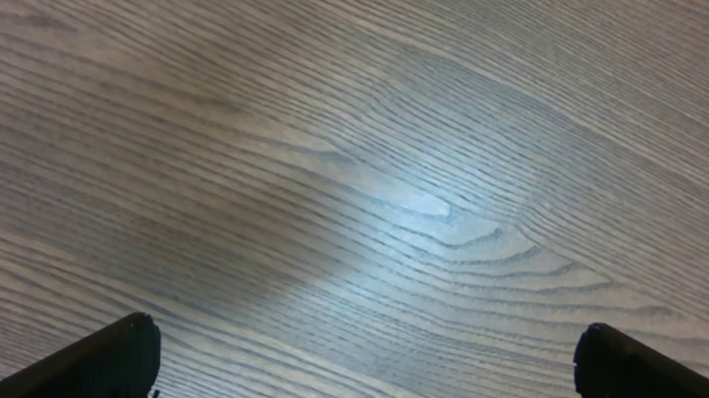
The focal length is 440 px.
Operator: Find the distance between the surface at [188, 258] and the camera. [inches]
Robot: I'd say 10.5 inches.
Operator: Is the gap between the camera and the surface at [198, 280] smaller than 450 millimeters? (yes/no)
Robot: yes
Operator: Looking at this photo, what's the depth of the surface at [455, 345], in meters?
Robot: That's 0.293 meters.
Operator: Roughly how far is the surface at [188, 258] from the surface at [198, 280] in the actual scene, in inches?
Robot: Roughly 0.6 inches.
